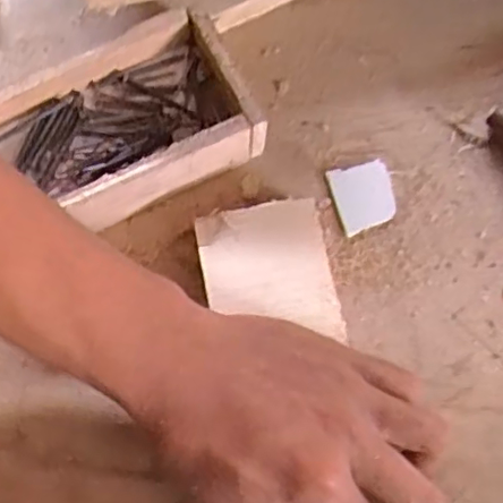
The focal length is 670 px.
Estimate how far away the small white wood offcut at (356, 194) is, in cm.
37.1
